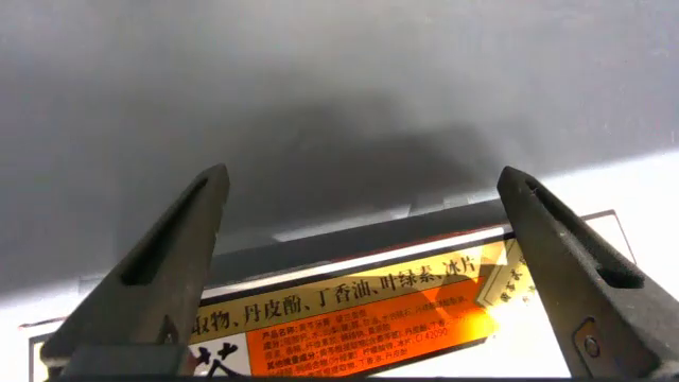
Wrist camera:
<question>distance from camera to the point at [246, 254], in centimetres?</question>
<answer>14.9 centimetres</answer>
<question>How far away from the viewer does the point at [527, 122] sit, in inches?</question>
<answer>6.7 inches</answer>
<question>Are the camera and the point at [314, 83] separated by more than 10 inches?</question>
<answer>No</answer>
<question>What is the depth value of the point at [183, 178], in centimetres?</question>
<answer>15.2 centimetres</answer>
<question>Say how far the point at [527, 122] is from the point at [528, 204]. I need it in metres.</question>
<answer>0.085 metres</answer>
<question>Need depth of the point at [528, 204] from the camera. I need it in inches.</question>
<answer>4.1 inches</answer>
